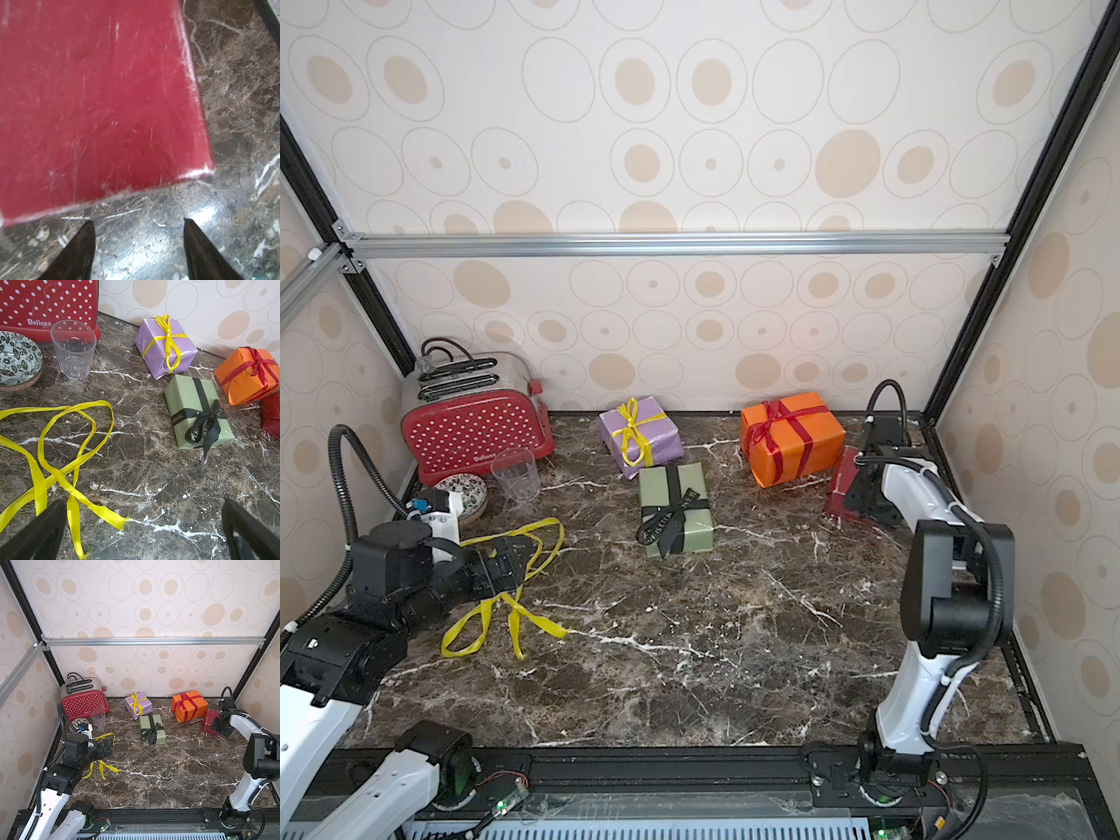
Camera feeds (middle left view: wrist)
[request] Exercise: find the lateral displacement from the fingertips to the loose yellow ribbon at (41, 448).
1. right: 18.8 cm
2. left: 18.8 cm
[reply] 2
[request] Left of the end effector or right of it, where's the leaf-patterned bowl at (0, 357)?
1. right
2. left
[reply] 2
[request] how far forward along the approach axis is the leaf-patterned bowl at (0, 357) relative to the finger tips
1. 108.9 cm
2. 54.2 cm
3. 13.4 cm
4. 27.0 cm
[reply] 4
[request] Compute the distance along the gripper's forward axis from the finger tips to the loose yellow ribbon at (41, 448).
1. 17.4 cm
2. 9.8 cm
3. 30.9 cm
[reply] 1
